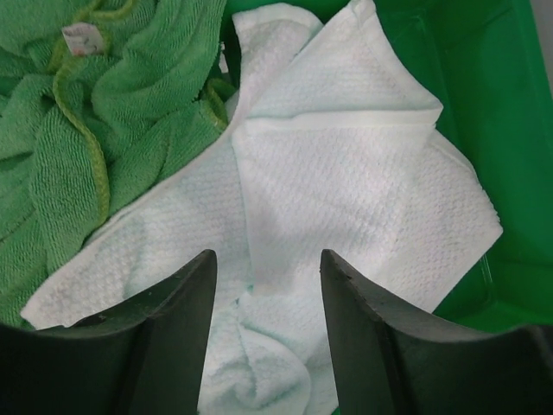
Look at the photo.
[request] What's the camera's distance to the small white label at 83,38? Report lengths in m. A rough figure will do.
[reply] 0.14
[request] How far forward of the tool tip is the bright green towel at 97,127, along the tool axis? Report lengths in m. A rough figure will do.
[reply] 0.05
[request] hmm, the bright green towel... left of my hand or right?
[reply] left
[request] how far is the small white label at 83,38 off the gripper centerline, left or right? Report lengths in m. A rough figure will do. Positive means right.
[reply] -0.08
